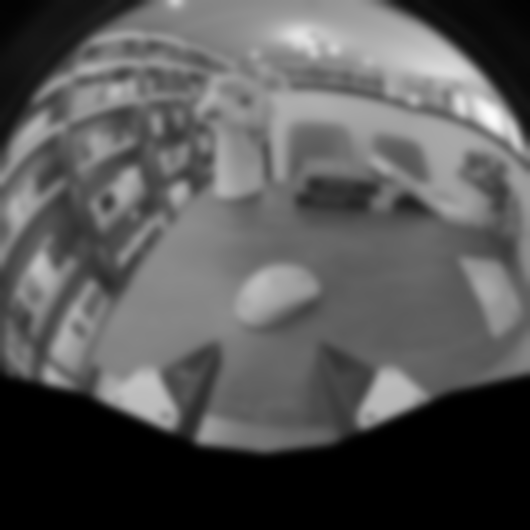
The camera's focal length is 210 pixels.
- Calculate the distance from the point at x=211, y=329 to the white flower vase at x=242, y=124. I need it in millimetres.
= 381
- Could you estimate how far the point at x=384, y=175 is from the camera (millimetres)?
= 429
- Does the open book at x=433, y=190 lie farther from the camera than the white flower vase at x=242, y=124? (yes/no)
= Yes
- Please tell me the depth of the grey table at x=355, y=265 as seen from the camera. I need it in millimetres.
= 297
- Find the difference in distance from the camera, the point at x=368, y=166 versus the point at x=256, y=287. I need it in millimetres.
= 242
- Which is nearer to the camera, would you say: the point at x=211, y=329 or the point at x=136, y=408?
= point at x=136, y=408
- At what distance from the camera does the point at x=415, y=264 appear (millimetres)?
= 287
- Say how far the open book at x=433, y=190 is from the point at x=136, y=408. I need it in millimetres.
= 794
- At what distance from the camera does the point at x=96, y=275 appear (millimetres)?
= 1124
